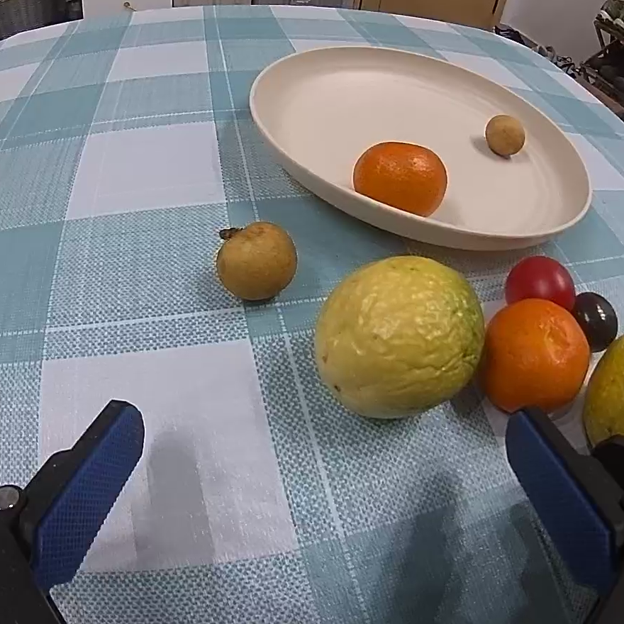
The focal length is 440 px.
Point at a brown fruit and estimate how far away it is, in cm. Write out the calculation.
Pixel: (257, 261)
Edges: (215, 262), (297, 262)
Size in the image = 297 - 215 = 82 px
Physical size ≈ 3.5 cm
Depth = focal length * physical size / size in the image = 440 * 3.5 / 82 = 18.8 cm
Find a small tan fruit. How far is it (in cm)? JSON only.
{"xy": [505, 135], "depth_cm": 30.0}
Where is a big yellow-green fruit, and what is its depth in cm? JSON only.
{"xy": [398, 337], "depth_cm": 13.6}
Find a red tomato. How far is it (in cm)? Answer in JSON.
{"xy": [540, 280], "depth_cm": 19.5}
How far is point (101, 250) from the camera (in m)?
0.208
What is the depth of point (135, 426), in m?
0.110
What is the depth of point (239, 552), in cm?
12.9
